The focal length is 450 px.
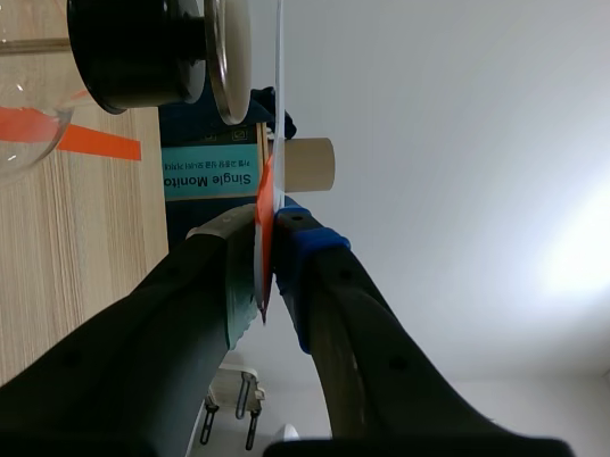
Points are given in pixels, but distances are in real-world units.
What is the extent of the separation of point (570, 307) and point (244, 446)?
1.770 metres

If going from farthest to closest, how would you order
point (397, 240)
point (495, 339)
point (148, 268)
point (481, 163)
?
point (495, 339)
point (397, 240)
point (481, 163)
point (148, 268)

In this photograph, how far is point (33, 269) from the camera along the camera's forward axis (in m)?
0.273

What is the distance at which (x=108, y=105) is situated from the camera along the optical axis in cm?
11.9

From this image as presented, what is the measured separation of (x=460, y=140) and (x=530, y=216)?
1.414 ft

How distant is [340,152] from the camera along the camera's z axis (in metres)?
1.239

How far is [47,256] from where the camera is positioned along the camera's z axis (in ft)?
0.943

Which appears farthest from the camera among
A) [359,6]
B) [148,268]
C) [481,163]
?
[481,163]

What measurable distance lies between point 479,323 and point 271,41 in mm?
1538

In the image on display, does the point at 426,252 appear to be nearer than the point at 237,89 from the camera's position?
No

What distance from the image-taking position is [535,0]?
0.935m

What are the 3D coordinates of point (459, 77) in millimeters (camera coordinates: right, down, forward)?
(378, -370, 1066)

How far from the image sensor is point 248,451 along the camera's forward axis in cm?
241.8

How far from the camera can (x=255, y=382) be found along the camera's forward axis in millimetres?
2181

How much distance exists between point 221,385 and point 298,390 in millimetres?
499

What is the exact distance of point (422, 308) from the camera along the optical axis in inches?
73.74

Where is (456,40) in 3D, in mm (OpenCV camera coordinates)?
(351, -435, 998)

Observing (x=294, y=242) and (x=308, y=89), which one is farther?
(x=308, y=89)

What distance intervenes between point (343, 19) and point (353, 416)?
1030mm

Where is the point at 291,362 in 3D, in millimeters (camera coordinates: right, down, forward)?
(-64, 667, 2255)

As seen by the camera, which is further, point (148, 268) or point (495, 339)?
point (495, 339)

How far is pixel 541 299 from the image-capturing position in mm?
1801

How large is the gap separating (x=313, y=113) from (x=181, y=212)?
681 mm
